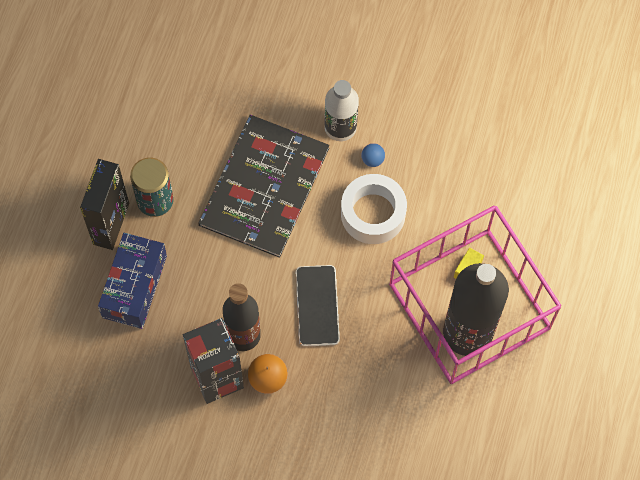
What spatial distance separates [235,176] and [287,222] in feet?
0.422

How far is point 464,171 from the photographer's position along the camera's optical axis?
2.957 meters

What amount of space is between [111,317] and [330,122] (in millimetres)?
519

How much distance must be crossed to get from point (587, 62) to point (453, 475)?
82.2 cm

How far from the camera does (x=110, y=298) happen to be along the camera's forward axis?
9.178 ft

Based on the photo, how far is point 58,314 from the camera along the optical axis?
2.856 meters

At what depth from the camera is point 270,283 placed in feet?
9.446

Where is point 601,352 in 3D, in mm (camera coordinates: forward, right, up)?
(2839, 488, -195)

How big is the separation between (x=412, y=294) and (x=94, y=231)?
561 millimetres

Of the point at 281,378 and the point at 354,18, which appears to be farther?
the point at 354,18

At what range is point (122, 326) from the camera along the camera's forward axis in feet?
9.348

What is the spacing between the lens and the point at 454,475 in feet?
9.060

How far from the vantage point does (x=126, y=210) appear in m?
2.920

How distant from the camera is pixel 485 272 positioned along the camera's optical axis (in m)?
2.559

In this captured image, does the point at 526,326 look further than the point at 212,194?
No

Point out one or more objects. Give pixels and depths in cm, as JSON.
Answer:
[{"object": "can", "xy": [152, 187], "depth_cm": 281.0}, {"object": "book", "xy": [264, 185], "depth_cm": 292.8}]

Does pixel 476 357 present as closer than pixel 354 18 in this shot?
Yes

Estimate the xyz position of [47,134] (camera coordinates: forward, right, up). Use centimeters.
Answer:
(297.6, -49.6, 19.2)
